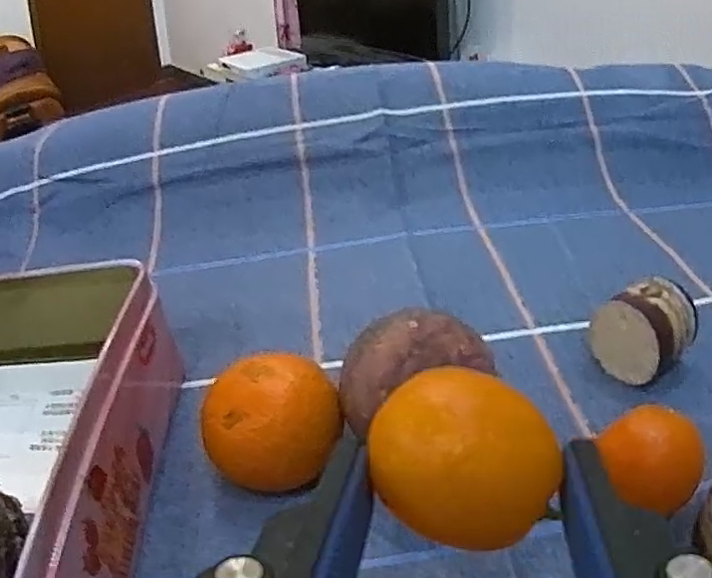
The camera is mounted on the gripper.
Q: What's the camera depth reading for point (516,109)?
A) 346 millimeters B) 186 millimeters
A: A
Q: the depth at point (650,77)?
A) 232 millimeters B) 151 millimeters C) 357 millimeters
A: C
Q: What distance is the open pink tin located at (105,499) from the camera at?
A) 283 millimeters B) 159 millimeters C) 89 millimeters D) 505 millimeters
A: B
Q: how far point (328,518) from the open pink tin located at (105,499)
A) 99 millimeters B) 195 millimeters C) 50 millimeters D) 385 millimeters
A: A
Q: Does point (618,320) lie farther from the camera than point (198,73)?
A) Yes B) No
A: B
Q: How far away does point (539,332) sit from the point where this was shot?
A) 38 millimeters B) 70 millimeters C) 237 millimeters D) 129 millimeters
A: C
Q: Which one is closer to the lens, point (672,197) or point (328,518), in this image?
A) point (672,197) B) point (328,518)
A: B
